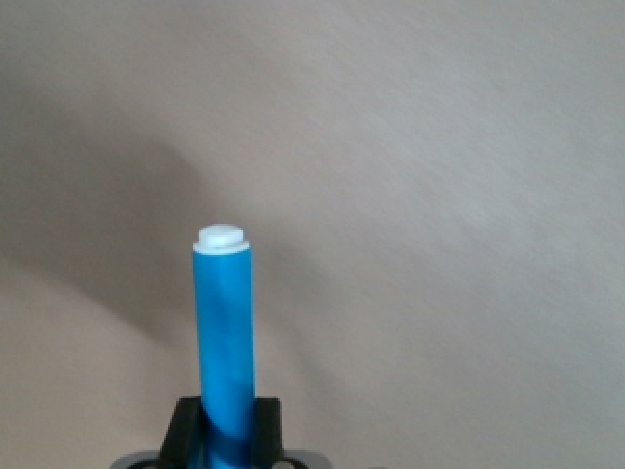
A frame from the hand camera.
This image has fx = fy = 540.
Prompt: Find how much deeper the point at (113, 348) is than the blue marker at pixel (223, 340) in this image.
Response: 0.073 m

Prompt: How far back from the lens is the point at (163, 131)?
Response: 0.181 m

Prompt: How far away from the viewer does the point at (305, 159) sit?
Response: 0.191 m

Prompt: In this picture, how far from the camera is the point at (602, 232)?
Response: 0.212 m

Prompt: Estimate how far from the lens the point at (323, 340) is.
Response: 0.216 m

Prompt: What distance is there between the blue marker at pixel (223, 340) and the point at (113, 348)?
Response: 0.094 m

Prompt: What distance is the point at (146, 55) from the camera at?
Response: 0.172 m

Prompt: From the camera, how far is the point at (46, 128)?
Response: 0.176 m

